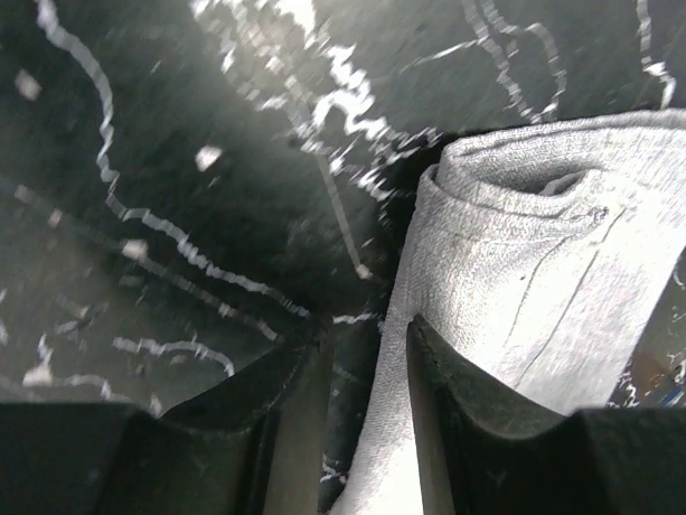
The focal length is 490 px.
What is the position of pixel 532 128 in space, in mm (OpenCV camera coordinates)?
(58, -40, 145)

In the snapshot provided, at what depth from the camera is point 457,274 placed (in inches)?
5.60

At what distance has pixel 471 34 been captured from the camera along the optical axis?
120mm

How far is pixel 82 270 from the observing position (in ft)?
0.357

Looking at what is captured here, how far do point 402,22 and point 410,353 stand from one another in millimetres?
81

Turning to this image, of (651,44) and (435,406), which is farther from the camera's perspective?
(651,44)

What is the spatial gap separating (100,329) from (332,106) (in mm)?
77

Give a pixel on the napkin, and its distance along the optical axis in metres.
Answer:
[558,244], 0.158 metres

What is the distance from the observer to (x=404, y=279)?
149 millimetres

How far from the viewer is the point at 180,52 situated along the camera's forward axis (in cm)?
9.4

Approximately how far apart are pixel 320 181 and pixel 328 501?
6.43 inches

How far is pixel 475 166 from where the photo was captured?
5.49 inches

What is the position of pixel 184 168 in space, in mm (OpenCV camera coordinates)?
(-34, -19, 107)

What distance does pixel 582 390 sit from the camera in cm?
22.7

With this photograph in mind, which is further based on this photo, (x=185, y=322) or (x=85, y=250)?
(x=185, y=322)

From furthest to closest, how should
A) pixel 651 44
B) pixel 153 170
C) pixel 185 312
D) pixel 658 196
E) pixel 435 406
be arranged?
1. pixel 658 196
2. pixel 651 44
3. pixel 185 312
4. pixel 153 170
5. pixel 435 406

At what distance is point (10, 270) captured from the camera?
102 millimetres

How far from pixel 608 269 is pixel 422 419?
129mm
